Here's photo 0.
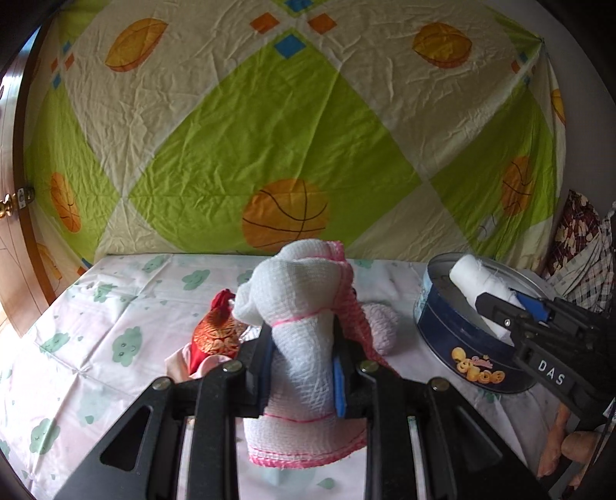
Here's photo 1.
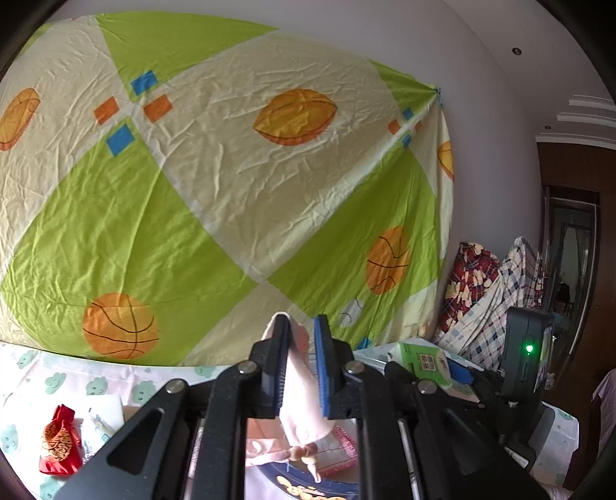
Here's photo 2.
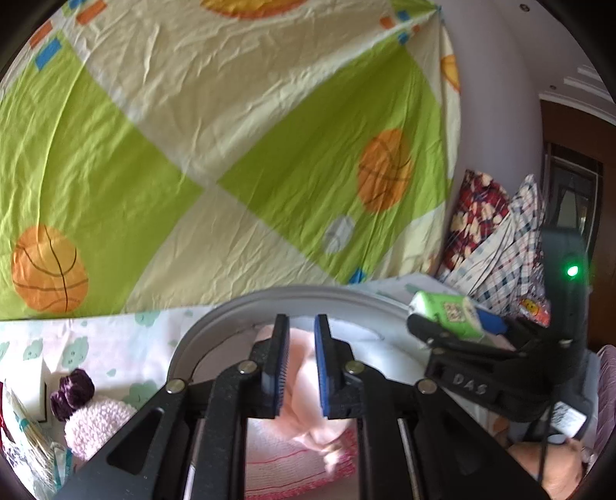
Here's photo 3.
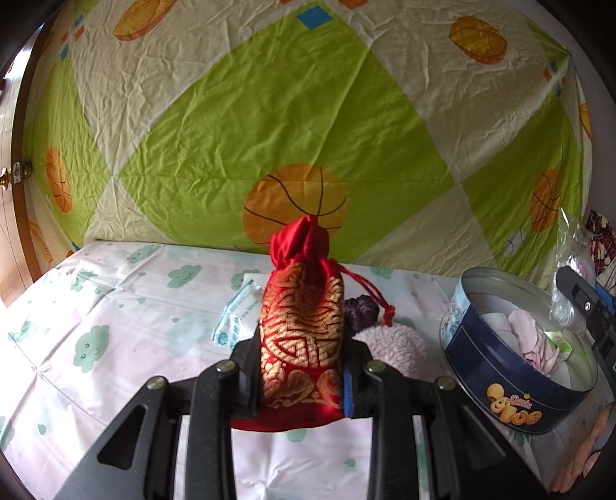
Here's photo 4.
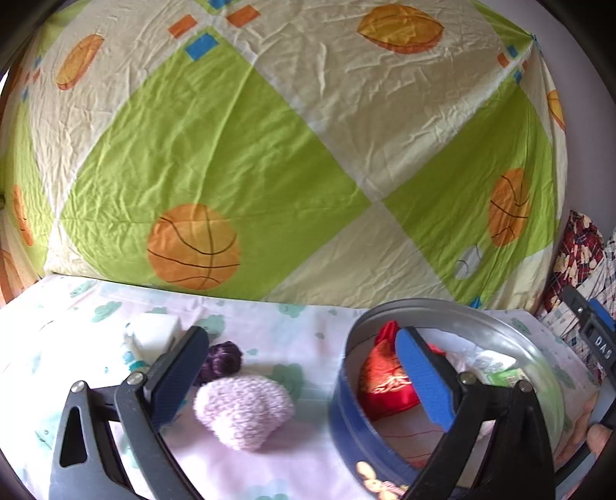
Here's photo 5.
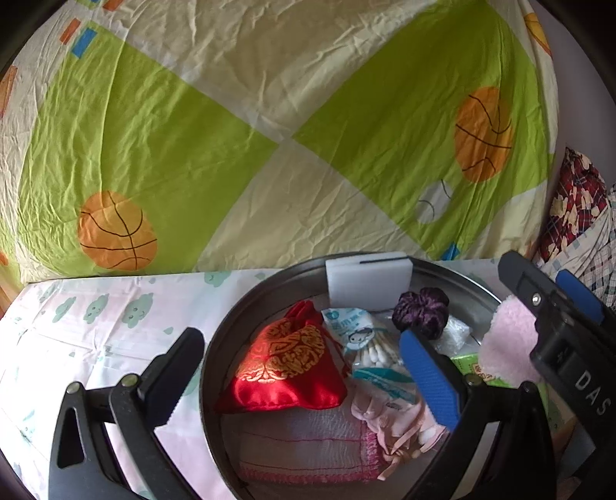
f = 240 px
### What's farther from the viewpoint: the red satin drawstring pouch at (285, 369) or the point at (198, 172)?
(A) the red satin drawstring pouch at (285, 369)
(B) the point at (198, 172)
(B)

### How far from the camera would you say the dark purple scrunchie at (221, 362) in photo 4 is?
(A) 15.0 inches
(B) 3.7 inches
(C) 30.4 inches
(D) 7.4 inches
(D)

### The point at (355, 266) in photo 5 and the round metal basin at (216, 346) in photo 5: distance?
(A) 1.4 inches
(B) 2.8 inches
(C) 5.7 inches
(C)

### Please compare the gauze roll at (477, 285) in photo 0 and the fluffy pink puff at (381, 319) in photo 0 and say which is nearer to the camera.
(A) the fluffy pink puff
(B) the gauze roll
(B)

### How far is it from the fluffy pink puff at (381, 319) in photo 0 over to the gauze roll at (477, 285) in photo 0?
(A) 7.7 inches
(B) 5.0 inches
(B)

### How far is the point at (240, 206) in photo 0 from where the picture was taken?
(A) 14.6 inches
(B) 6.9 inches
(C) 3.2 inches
(A)

